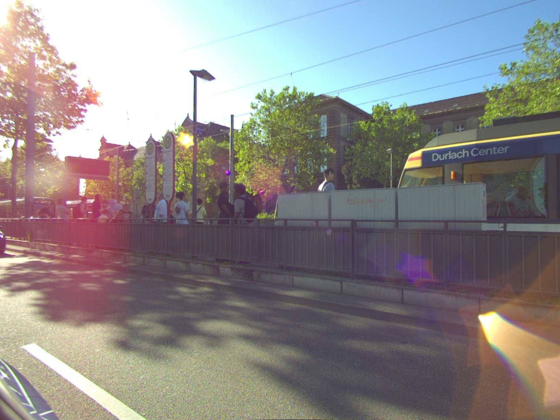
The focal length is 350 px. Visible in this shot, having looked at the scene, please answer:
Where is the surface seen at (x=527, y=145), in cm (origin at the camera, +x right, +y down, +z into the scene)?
(516, -131, 706)

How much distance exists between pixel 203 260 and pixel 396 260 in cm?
446

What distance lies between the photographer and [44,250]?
13996mm

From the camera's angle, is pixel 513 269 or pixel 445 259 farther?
pixel 445 259

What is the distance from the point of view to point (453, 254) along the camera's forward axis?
15.1 ft

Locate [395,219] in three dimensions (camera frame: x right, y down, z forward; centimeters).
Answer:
(171, 14, 508)

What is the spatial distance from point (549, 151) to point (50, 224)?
1621 cm

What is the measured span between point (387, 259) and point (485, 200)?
155cm

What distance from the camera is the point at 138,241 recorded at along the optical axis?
9.71 m

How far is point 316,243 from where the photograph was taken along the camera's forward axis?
5980 millimetres

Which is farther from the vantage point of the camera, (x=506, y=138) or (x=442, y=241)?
(x=506, y=138)

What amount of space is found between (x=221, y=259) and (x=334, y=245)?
2.83m

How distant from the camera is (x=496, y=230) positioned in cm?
430

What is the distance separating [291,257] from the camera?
630cm

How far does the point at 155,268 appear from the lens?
875 centimetres

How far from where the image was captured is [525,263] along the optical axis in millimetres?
4073

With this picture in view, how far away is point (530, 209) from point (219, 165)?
4988 centimetres

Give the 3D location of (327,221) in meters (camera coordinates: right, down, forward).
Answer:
(0.82, 0.19, 5.99)

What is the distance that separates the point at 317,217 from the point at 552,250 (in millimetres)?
3349

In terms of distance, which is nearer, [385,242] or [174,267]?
[385,242]

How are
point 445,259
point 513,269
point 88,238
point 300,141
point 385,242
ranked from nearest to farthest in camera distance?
point 513,269
point 445,259
point 385,242
point 88,238
point 300,141

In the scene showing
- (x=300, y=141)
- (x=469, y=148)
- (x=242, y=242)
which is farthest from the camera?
(x=300, y=141)

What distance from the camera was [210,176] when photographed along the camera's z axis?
51.3 metres
